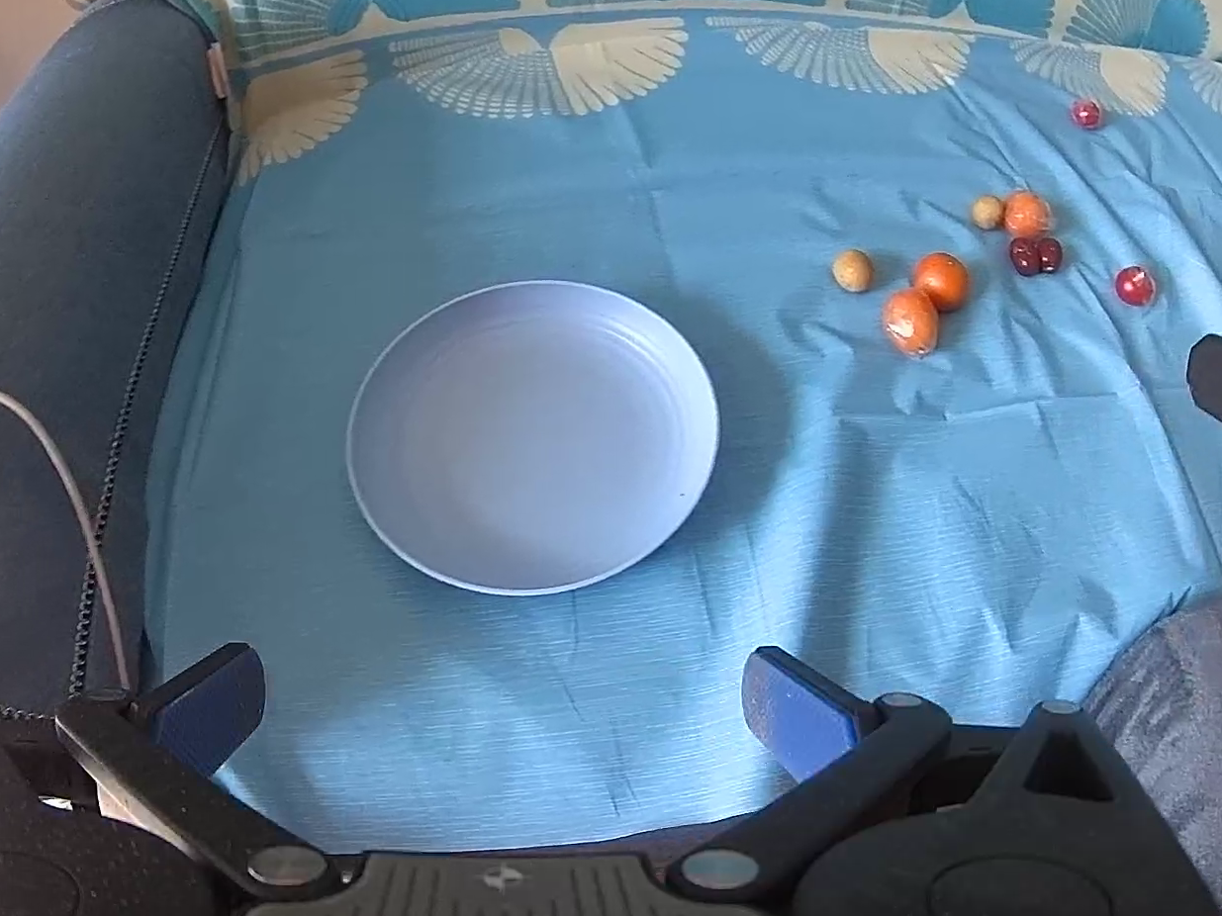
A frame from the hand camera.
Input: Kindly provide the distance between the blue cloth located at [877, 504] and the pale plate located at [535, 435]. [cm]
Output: Just about 18.8 cm.
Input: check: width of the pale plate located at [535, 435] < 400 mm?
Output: yes
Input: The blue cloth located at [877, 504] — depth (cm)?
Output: That's 35.2 cm.
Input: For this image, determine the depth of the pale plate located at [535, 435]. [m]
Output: It's about 0.400 m away.
